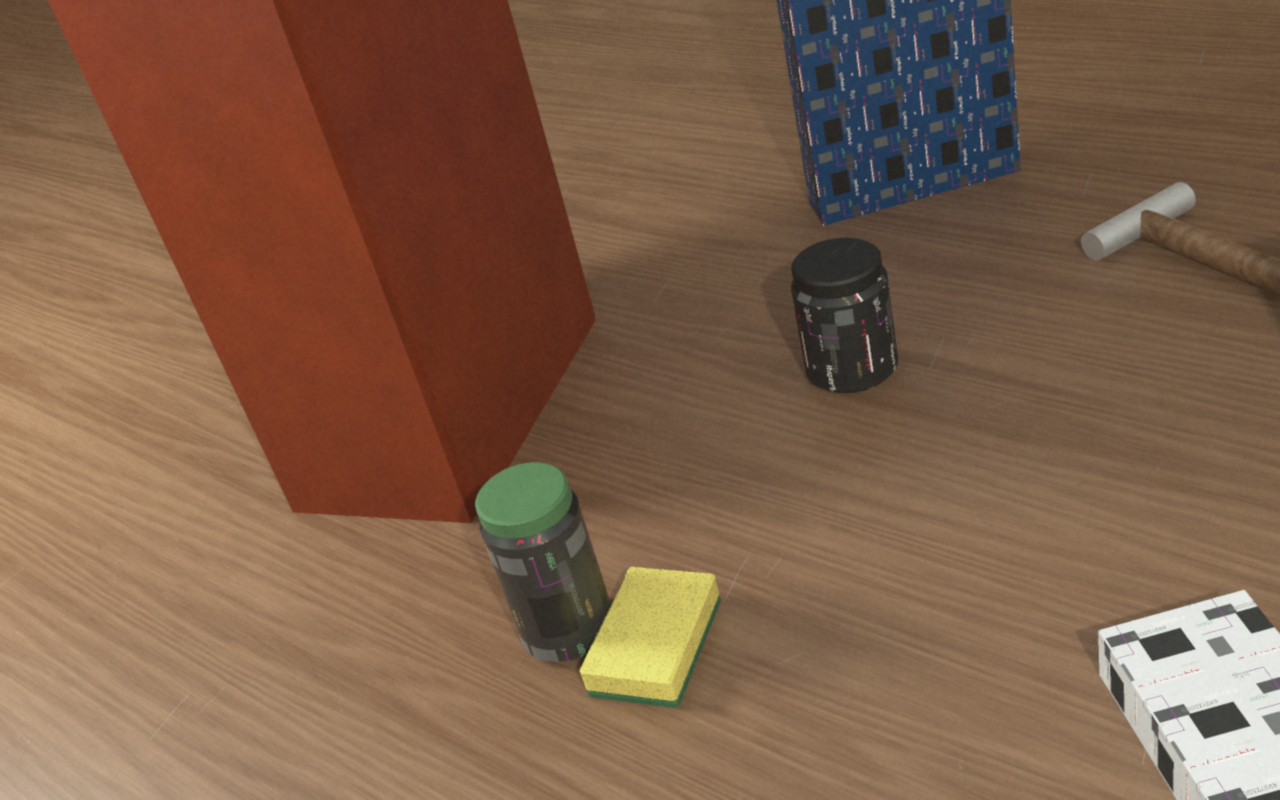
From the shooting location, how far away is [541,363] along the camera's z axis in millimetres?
1172

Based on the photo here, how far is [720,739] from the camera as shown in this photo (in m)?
0.841

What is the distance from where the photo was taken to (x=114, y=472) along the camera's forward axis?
1244mm

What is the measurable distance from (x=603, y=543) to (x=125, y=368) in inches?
25.65

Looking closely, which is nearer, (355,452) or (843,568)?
(843,568)

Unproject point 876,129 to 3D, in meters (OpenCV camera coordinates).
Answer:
(0.224, -0.256, 1.280)

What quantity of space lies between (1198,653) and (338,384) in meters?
0.619

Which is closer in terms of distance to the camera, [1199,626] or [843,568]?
[1199,626]

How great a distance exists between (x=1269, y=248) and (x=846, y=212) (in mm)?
381

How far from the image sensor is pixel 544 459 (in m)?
1.117

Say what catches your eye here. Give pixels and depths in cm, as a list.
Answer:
- jar (543,560): 86.5 cm

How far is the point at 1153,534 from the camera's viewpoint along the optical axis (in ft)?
2.961

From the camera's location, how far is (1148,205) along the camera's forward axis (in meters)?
1.182

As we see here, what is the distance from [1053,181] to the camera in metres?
1.302

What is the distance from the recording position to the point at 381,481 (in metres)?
1.072

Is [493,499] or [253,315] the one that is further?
[253,315]

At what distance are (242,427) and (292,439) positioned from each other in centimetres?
20.7

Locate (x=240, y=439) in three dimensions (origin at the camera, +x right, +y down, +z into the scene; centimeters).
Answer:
(-36.7, 3.6, 124.3)
